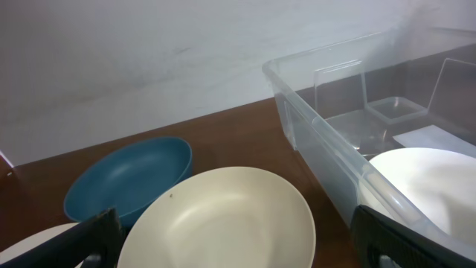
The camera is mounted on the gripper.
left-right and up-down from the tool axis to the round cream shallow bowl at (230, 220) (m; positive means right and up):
-0.010, -0.167
